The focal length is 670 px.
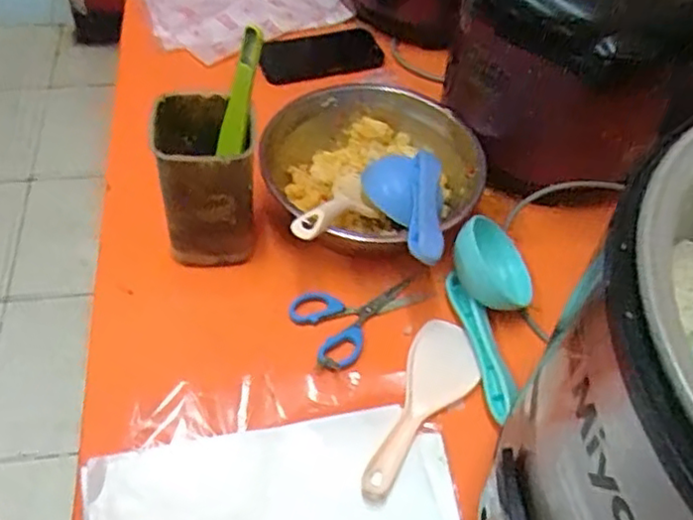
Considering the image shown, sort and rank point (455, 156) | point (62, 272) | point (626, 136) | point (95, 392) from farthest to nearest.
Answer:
point (62, 272) → point (455, 156) → point (626, 136) → point (95, 392)

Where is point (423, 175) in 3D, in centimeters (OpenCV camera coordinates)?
(7.7, -8.4, 66.7)

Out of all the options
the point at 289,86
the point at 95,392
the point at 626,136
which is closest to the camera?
the point at 95,392

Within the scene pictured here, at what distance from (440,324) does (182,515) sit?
286mm

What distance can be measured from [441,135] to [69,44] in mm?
1772

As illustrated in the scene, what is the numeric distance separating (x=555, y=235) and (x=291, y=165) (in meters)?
0.304

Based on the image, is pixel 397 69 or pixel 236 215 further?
pixel 397 69

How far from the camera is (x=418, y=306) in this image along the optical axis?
2.174 ft

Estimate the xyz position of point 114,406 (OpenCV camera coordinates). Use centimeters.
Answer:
(-19.7, 12.4, 57.1)

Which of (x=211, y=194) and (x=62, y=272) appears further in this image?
(x=62, y=272)

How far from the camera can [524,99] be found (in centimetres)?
67.2

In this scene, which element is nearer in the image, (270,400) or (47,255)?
(270,400)

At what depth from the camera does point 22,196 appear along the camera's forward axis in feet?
5.540

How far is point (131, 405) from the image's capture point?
0.569 meters

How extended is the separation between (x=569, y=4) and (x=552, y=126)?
0.406 feet

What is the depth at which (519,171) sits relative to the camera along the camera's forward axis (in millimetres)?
733

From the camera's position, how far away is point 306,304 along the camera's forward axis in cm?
65.0

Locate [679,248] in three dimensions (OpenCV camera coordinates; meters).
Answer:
(0.213, -0.007, 0.429)

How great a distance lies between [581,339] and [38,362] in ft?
4.631

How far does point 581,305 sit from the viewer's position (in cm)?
36.5

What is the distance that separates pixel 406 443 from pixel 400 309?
136 millimetres

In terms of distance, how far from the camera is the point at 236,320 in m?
0.654

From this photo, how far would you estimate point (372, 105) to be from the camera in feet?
2.500
